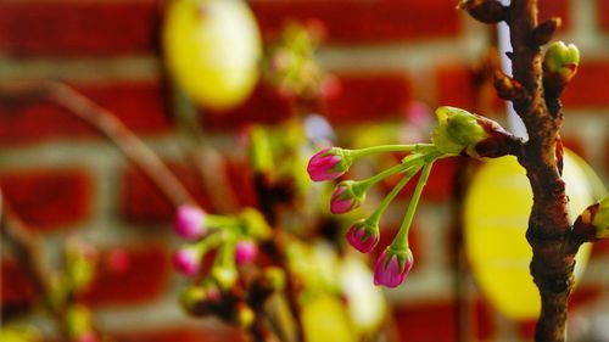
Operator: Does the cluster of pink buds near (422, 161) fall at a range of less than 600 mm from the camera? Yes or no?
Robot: Yes
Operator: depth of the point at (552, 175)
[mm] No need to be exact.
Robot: 262
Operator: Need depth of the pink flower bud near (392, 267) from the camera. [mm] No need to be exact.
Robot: 291
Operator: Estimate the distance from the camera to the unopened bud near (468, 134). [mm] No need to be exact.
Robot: 269
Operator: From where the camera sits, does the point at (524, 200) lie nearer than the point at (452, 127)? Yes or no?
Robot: No
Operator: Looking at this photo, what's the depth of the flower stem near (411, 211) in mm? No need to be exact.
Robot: 276
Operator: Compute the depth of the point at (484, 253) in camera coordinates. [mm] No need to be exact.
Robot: 408
